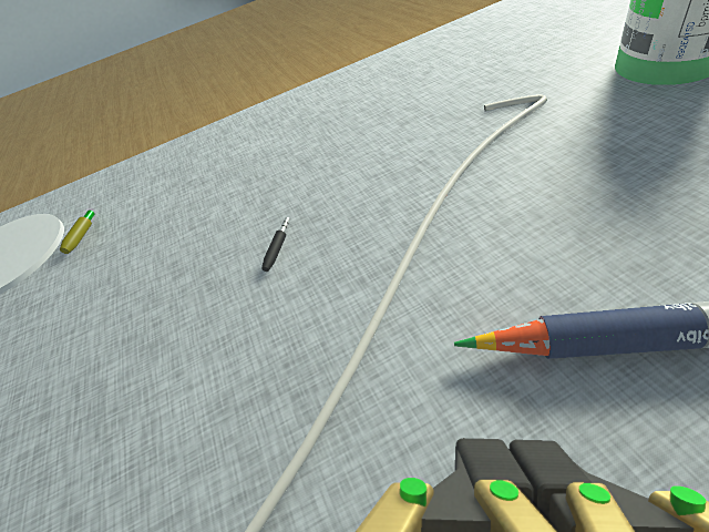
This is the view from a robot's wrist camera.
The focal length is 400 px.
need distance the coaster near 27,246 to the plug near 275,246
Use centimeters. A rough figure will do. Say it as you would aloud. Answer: twenty-one centimetres
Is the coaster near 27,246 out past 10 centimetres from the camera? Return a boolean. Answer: true
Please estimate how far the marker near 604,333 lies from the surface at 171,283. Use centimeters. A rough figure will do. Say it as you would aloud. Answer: twenty-two centimetres
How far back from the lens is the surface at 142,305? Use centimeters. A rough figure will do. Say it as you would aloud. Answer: twenty-three centimetres
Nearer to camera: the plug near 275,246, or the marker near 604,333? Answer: the marker
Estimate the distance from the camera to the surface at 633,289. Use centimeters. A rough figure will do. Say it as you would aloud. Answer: seventeen centimetres
